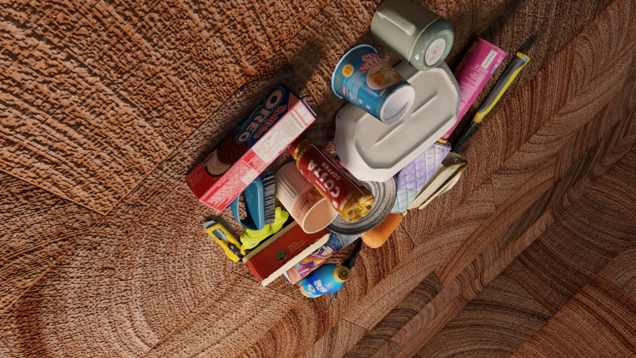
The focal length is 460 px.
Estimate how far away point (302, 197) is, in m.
0.754
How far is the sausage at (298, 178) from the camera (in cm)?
86.7
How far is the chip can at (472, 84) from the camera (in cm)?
92.9
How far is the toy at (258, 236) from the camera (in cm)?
84.8
